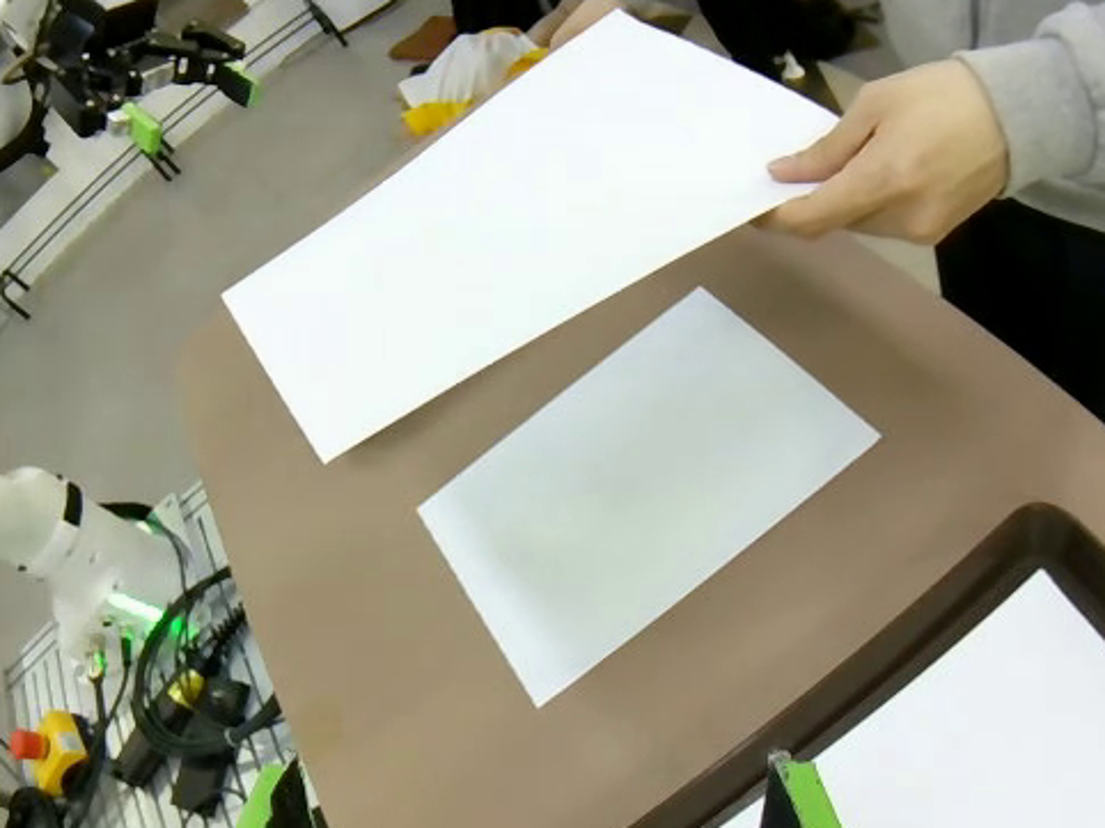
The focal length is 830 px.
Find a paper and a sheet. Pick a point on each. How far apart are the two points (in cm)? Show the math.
Paper: at (633, 487), depth ≈ 59.0 cm
Sheet: at (1025, 776), depth ≈ 38.8 cm
Gap in the image plane ≈ 26.2 cm
Depth gap = 59.0 - 38.8 = 20.2 cm
Total distance = √(gap in the image plane² + depth gap²) = √(26.2² + 20.2²) = 33.1 cm
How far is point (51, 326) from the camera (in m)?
3.354
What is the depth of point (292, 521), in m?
0.725
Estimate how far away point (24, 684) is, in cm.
101.6
